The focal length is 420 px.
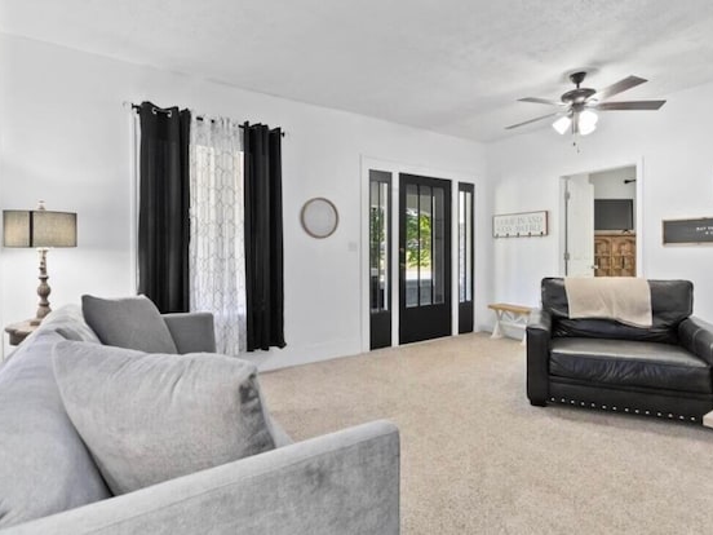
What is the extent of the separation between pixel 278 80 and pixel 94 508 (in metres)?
3.59

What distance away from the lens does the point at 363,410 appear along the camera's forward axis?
117 inches

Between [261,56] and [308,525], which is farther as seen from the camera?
[261,56]

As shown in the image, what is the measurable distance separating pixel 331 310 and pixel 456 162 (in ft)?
8.44

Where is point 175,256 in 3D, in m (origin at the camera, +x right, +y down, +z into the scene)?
(-1.43, -0.09, 3.41)

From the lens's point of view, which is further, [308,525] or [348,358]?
[348,358]

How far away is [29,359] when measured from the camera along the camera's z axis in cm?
119

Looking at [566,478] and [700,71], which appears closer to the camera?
[566,478]

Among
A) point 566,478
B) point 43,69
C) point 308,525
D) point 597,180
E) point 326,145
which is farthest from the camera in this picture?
point 597,180

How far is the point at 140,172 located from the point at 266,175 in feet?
3.30

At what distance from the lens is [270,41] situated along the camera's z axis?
9.86ft

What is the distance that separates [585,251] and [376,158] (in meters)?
2.77

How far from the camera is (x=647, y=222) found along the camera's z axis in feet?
13.0

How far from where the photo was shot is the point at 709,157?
3544 mm

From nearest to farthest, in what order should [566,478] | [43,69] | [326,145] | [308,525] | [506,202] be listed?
1. [308,525]
2. [566,478]
3. [43,69]
4. [326,145]
5. [506,202]

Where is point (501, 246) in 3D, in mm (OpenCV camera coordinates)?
(1940, -284, 5515)

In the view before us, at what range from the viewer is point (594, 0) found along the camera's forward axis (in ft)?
7.87

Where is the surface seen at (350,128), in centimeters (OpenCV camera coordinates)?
(-6, -149, 453)

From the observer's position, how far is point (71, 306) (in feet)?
7.18

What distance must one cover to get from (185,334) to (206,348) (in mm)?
151

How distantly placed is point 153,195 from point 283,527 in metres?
3.06

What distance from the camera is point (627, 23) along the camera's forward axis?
2.63 m

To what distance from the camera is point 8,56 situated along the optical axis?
298 centimetres
